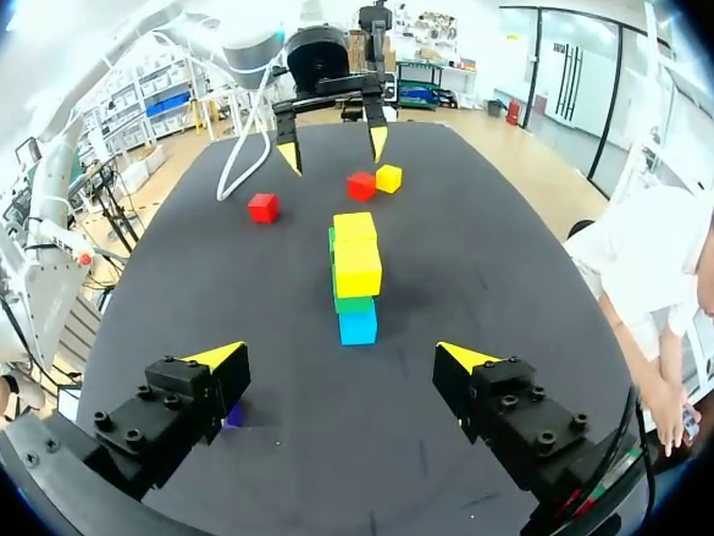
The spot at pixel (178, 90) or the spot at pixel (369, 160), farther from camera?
The spot at pixel (178, 90).

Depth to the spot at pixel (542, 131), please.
Approx. 117.6 in.

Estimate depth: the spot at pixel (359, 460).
Approx. 6.2 in.

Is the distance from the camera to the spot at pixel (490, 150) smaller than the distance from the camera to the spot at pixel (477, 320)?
No.

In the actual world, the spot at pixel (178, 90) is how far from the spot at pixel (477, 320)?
Approx. 196.4 in.

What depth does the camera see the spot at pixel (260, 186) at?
Approx. 15.8 in.

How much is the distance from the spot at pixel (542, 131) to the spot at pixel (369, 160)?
Approx. 175.4 in.

